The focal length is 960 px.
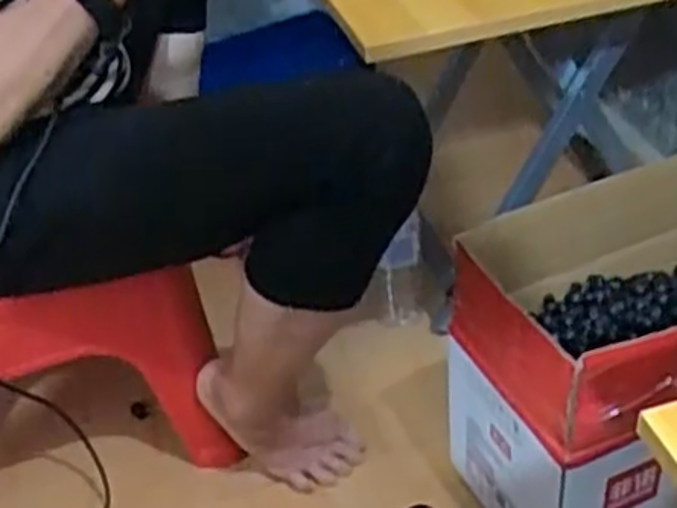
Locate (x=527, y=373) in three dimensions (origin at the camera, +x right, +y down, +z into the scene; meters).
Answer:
(0.169, 0.107, 0.854)

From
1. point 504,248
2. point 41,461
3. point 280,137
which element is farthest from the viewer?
point 41,461

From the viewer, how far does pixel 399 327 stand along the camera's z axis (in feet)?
4.190

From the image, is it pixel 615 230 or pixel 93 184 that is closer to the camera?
pixel 93 184

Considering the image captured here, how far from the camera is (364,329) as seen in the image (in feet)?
4.226

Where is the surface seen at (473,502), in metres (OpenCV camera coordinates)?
(0.151, 0.278, 1.064)

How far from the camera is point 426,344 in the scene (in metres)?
1.252

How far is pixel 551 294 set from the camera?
99.9 centimetres

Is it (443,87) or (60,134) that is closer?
(60,134)

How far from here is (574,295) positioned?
3.266 ft

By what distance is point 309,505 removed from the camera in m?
1.043

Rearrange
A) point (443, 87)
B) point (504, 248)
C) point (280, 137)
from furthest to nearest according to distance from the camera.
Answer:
point (443, 87) > point (504, 248) > point (280, 137)

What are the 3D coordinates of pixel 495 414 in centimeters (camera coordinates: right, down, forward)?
(15.1, 15.5, 91.7)

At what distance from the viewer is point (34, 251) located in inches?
34.36

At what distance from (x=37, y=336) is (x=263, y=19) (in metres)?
1.153

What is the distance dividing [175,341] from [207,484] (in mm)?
207

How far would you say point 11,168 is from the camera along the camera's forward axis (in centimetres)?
82.9

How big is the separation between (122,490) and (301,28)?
3.701 feet

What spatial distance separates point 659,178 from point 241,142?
1.494 ft

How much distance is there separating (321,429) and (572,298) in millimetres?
316

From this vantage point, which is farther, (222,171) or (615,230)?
(615,230)

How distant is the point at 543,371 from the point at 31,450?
0.643 metres

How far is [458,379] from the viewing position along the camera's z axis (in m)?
0.977
